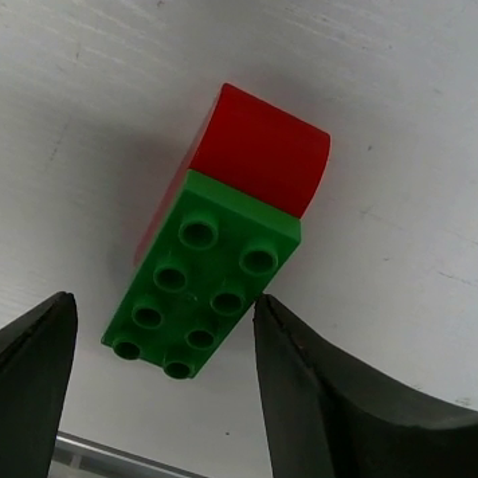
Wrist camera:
Operator: What direction should the gripper shift laterally to get farther from the long green brick at (220, 246)?
Robot: left
Operator: Given the location of the red lego at (254, 147), what camera-frame translation (left/right, up/down, forward/back) would bring the long green brick at (220, 246) to it?
Robot: right: 0.8 cm; up: 2.4 cm; back: 0.1 cm
